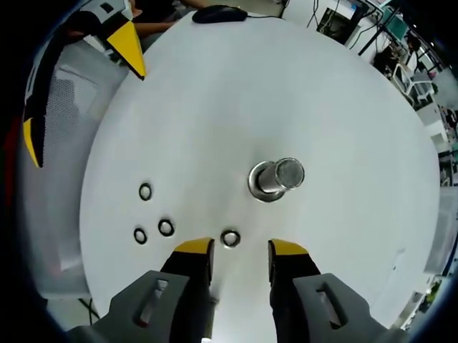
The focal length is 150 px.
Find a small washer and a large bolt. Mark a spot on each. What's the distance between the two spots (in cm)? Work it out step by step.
Small washer: at (230, 238), depth ≈ 13.6 cm
Large bolt: at (276, 176), depth ≈ 7.9 cm
Offset across the image ≈ 6.5 cm
Depth offset = 13.6 − 7.9 = 5.7 cm
Straight-line distance = √(offset across the image² + depth offset²) = √(6.5² + 5.7²) = 8.6 cm
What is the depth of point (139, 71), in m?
0.066
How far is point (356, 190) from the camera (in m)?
0.145
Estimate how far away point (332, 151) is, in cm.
15.0
